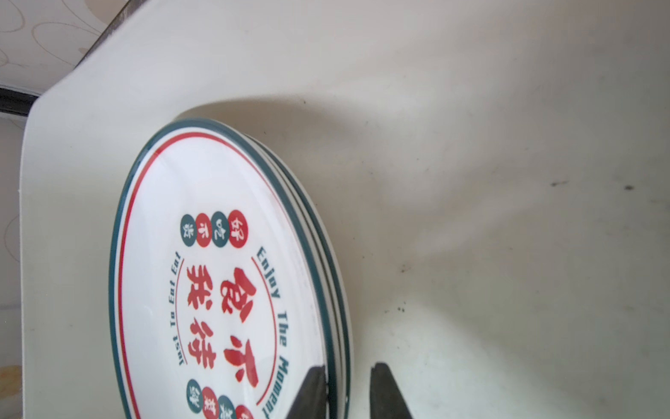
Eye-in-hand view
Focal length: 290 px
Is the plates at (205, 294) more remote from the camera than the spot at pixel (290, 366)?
yes

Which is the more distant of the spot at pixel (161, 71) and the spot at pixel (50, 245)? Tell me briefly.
That would be the spot at pixel (50, 245).

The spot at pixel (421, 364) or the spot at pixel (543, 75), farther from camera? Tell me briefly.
Looks like the spot at pixel (421, 364).

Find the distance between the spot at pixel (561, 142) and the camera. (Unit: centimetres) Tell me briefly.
I'd estimate 8.6 centimetres.

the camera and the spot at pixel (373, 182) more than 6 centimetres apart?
yes

